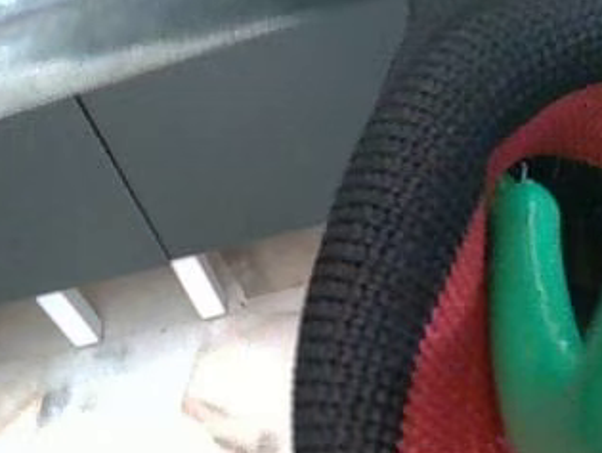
1. What's the depth to the spot at 446,291?
1) 63 millimetres
2) 38 millimetres
1) 63 millimetres
2. Estimate the camera's range to the spot at 488,117.
1) 35 millimetres
2) 19 millimetres
3) 65 millimetres
4) 121 millimetres
3) 65 millimetres
3. Pick the nearer of the spot at 260,369 and the spot at 547,29.
1) the spot at 260,369
2) the spot at 547,29
2) the spot at 547,29
4. Which has the larger distance to the camera, the spot at 480,327 or the spot at 85,438?
1) the spot at 85,438
2) the spot at 480,327
1) the spot at 85,438
5. Distance between the spot at 85,438 and the spot at 260,369 please
1) 234 millimetres
2) 489 millimetres
3) 339 millimetres
1) 234 millimetres
6. Let me know the depth of the spot at 96,400.
1) 1495 millimetres
2) 1022 millimetres
2) 1022 millimetres
